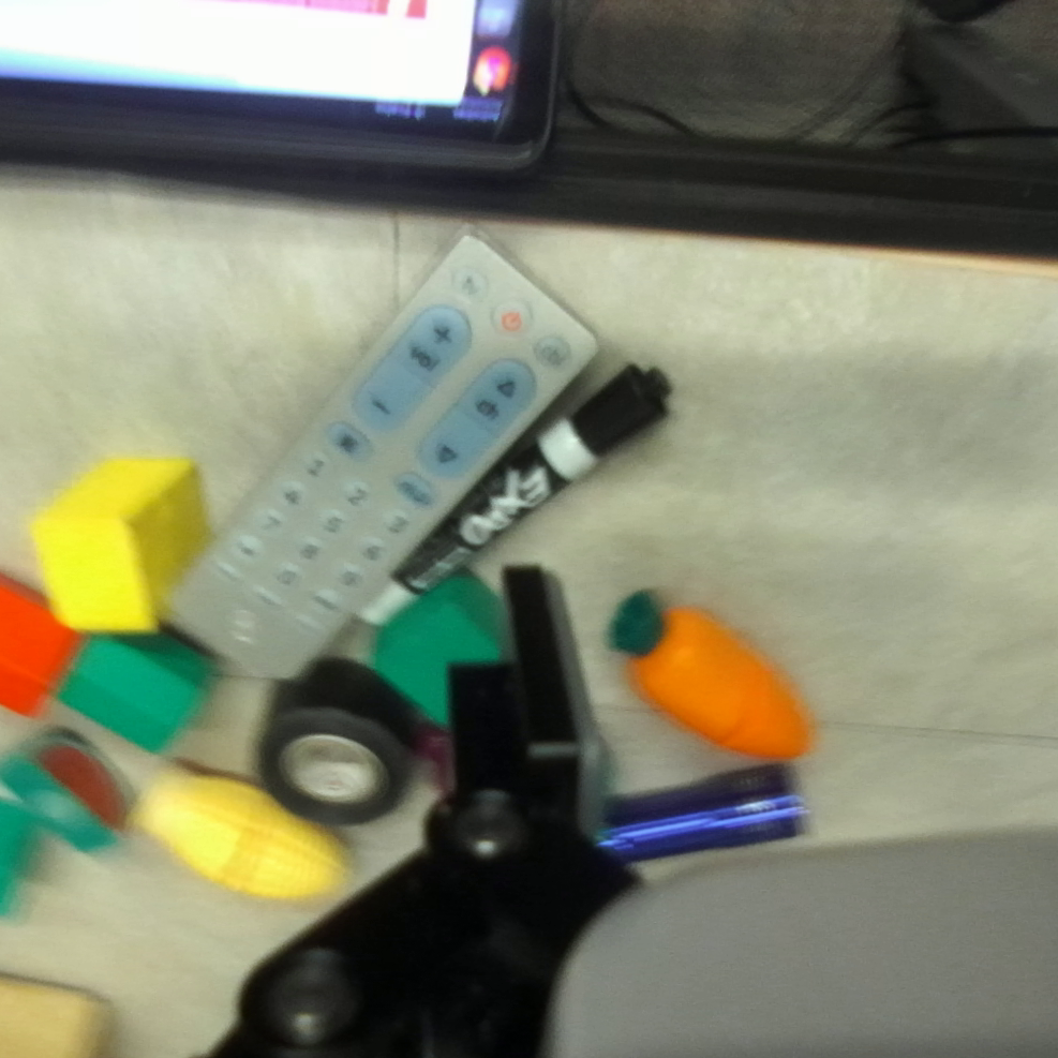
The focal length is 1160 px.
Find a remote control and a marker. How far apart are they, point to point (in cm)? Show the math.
Remote control: pixel (482, 347), depth ≈ 32.0 cm
Marker: pixel (625, 407), depth ≈ 32.4 cm
Difference in the image plane ≈ 4.3 cm
Depth difference = 32.4 - 32.0 = 0.4 cm
Distance = √(difference in the image plane² + depth difference²) = √(4.3² + 0.4²) = 4.3 cm
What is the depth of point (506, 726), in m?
0.124
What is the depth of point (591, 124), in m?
0.296
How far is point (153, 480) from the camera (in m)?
0.350
